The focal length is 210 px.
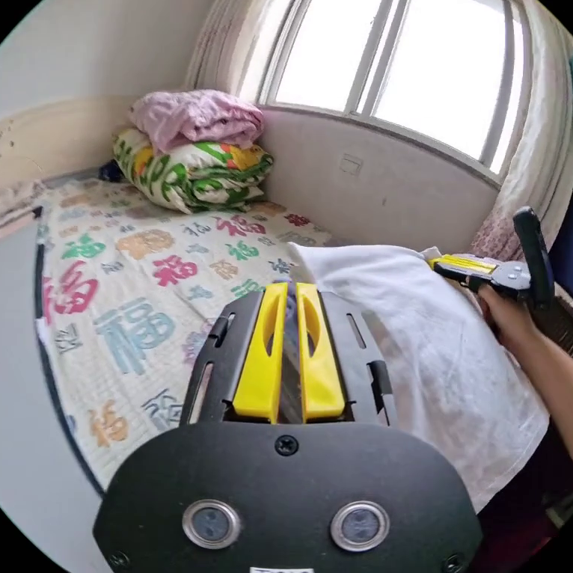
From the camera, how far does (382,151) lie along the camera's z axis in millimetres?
1307

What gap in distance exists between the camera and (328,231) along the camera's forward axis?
6.140ft

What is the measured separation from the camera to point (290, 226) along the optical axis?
180.1 centimetres

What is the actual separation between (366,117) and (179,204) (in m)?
1.737

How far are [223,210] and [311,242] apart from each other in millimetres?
827

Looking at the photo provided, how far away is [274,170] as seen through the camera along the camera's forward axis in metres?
1.918

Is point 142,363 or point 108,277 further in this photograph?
point 108,277

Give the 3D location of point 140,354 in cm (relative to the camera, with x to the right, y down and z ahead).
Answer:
(-52.2, 24.5, 62.6)

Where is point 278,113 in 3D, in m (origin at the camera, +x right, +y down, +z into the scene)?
(-0.083, -1.614, 1.573)

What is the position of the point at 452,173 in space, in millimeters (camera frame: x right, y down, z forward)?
(1201, -814, 1097)

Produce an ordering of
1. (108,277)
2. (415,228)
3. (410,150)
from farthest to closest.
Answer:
(415,228) → (410,150) → (108,277)

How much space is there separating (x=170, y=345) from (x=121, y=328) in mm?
225

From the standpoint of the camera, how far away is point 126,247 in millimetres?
1036

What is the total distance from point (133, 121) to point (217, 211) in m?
1.645

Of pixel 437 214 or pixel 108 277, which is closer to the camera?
pixel 108 277

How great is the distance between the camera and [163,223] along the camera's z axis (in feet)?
4.437

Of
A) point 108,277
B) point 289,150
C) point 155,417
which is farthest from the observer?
point 289,150

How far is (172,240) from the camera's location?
1214mm

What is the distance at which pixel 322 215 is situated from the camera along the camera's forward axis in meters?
1.864

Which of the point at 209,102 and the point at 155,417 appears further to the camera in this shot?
the point at 209,102

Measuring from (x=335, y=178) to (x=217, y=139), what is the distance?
41.74 inches

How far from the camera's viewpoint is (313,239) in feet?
5.548

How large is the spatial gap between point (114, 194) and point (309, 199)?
1929mm
